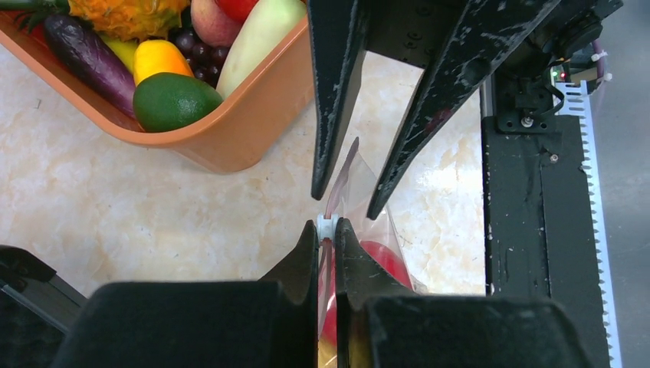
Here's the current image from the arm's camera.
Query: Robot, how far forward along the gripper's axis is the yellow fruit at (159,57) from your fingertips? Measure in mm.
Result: roughly 226 mm
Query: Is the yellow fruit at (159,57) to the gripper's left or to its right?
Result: left
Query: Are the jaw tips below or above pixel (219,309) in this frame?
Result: above
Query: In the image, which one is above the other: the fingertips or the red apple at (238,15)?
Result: the red apple at (238,15)
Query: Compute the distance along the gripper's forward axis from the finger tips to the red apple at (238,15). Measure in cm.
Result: roughly 24.4 cm
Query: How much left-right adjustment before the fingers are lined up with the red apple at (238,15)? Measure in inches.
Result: left 3.5 in
